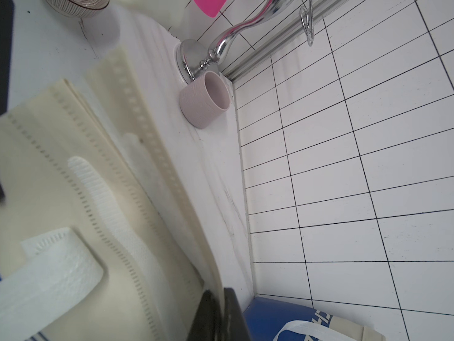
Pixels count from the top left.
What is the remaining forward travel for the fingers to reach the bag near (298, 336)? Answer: 156 millimetres in the pointing direction.
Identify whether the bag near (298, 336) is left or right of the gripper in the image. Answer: Looks like right.
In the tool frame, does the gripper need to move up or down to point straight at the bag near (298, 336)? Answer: It's down in the gripper's frame.
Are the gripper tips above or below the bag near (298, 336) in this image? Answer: The gripper tips appear above the bag near (298, 336) in the image.
